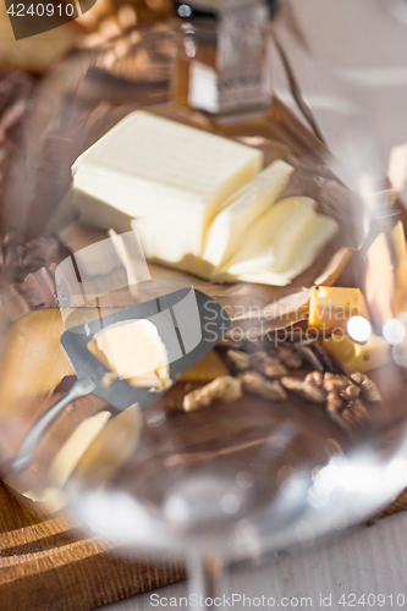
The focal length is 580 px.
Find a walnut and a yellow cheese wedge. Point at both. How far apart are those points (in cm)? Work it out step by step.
Walnut: pixel (214, 392), depth: about 27.5 cm
Yellow cheese wedge: pixel (357, 352), depth: about 27.1 cm
Difference across the image: about 6.9 cm
Depth difference = 27.5 - 27.1 = 0.4 cm
Straight-line distance = sqrt(difference across the image^2 + depth difference^2) = sqrt(6.9^2 + 0.4^2) = 6.9 cm
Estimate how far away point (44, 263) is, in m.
0.291
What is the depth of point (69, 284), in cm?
28.4
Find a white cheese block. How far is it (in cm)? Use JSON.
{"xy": [163, 177], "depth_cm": 29.6}
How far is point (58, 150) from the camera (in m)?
0.332
